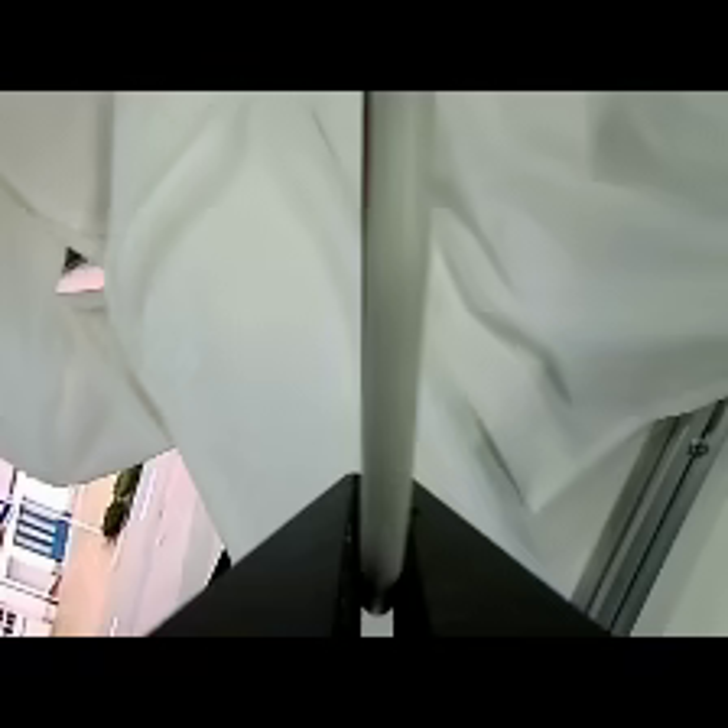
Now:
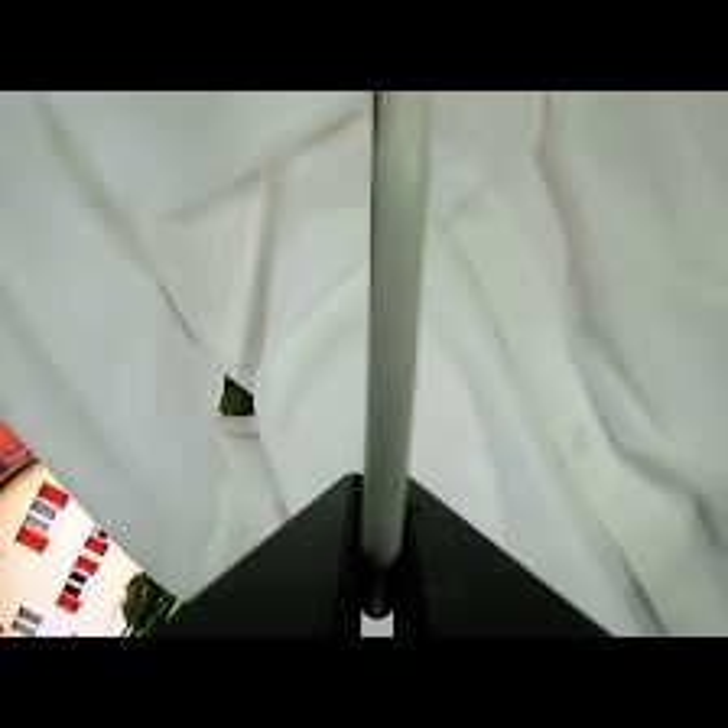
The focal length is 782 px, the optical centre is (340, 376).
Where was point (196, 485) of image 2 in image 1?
[42, 363]
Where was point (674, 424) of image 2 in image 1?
[524, 282]
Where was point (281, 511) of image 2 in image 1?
[133, 385]
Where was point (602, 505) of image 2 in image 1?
[456, 364]
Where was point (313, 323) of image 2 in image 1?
[156, 189]
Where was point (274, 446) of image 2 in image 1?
[122, 320]
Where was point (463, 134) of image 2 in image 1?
out of view
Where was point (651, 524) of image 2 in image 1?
[502, 381]
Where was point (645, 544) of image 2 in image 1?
[496, 400]
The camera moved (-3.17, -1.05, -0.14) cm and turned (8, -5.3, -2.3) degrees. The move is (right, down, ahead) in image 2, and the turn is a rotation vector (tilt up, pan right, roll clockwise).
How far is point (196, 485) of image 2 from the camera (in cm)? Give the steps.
In image 1: (42, 363)
Lens distortion: small
With the camera's turn undone = (42, 363) rotated by (-8, 5.3, 2.3) degrees = (119, 461)
Parallax in x = 119 - 196 = -77 px
Pixels from centre = 119 - 340 = -221 px
Depth = (focal length * move right - pixels from centre * move ahead) / parallax = (782 * (-3.17) - (-221) * (-0.14)) / (-77) = (-2478.94 - 30.94) / (-77) = -2509.88 / (-77) = 32.6 cm
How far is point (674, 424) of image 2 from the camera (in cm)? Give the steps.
In image 1: (524, 282)
Lens distortion: small
With the camera's turn undone = (524, 282) rotated by (-8, 5.3, 2.3) degrees = (602, 400)
Parallax in x = 602 - 674 = -72 px
Pixels from centre = 602 - 340 = 262 px
Depth = (focal length * move right - pixels from centre * move ahead) / parallax = (782 * (-3.17) - 262 * (-0.14)) / (-72) = (-2478.94 - (-36.68)) / (-72) = -2442.26 / (-72) = 33.9 cm
